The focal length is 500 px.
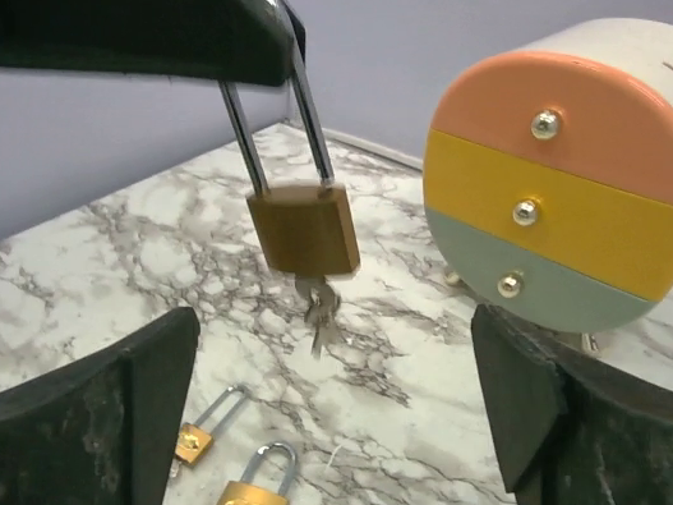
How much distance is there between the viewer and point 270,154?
2.685 ft

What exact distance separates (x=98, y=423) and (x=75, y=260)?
593mm

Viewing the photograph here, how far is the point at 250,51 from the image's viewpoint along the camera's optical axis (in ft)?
0.384

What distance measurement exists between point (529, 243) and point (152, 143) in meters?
0.609

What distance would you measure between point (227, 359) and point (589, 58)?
0.387 meters

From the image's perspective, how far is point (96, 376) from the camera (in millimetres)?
94

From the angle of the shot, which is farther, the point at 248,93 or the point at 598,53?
the point at 248,93

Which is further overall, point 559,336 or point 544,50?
point 559,336

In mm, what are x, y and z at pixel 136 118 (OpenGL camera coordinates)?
(-299, 200, -761)

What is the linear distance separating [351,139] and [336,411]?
53.0 cm

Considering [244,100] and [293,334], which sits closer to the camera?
[293,334]

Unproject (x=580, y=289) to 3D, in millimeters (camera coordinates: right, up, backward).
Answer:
(200, -30, -403)

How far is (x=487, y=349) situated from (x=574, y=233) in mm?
293

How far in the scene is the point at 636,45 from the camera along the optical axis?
0.367 metres

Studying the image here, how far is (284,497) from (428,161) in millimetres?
304

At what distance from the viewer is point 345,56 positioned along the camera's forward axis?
793 mm

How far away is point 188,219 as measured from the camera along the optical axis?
675 mm

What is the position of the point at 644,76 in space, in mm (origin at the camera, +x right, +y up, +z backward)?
(205, 118, -323)

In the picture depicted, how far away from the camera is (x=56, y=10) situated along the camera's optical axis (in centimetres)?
12.0

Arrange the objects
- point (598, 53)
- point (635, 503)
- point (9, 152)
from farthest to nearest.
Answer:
point (9, 152)
point (598, 53)
point (635, 503)

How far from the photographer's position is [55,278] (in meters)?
0.590

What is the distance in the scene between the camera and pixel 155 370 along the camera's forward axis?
11.7cm

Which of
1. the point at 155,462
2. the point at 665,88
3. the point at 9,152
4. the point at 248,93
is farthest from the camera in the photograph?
the point at 248,93
